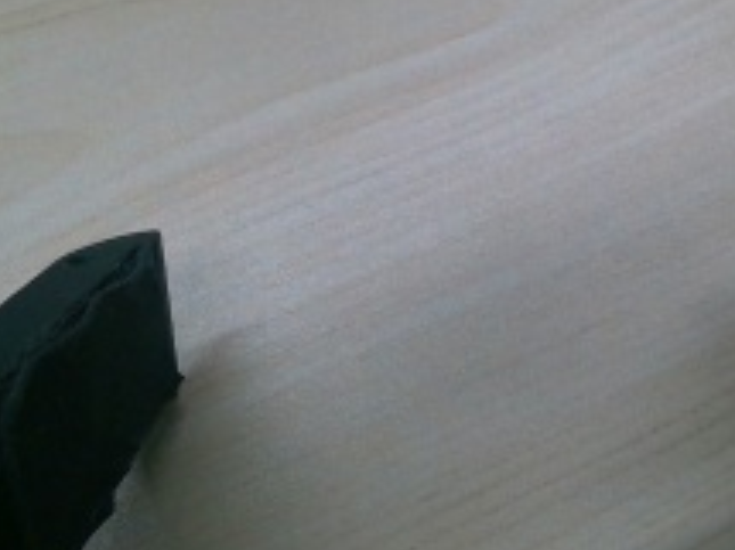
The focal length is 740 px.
Compared with the spot at pixel column 466, row 107, is the spot at pixel column 312, row 476 farther from the camera?
nope
The spot at pixel column 466, row 107 to the spot at pixel column 346, row 220, how far (millimetres)? Leave out the unit.
28
What's the depth to the spot at pixel column 285, row 203 (millimetres)? Leave out the unit.
116
Looking at this photo, what's the depth of the spot at pixel column 179, row 172 (millimetres)? Leave out the unit.
120
How much is the distance from the spot at pixel column 466, row 333 to the spot at pixel column 285, row 203 (millimetres)? Leave out the unit.
35
